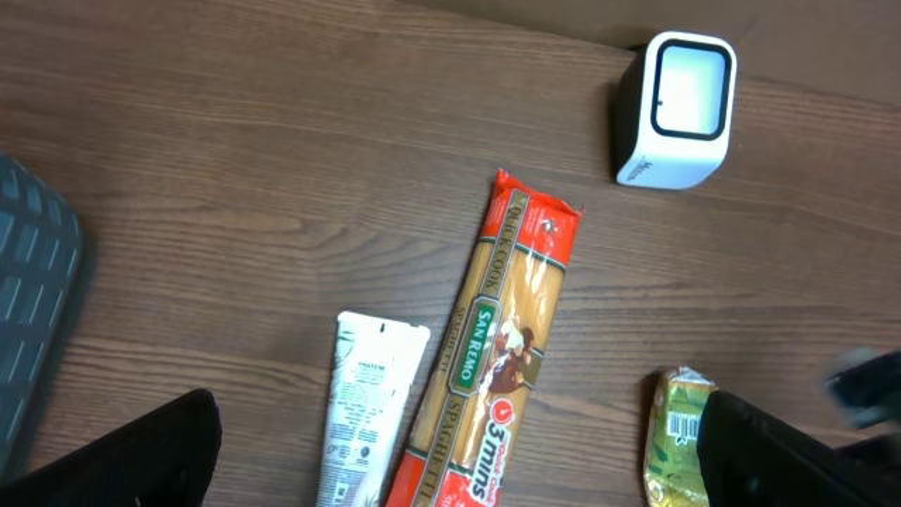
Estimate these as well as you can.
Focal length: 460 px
Seen from the wrist camera, the yellow-green packet at pixel <673, 483> is offset from the fingertips by 7.0 inches right.
In the photo, the cream tube at pixel <380, 345> is found to the left of the gripper.
On the wrist cam picture, the yellow-green packet at pixel <673, 483> is away from where the fingers aim, vertically, by 10.1 inches down.
To be level with the cream tube at pixel <380, 345>, the gripper must still advance 9.0 inches.
Along the tool axis, the yellow-green packet at pixel <673, 483> sits beyond the tool tip by 7.0 inches.
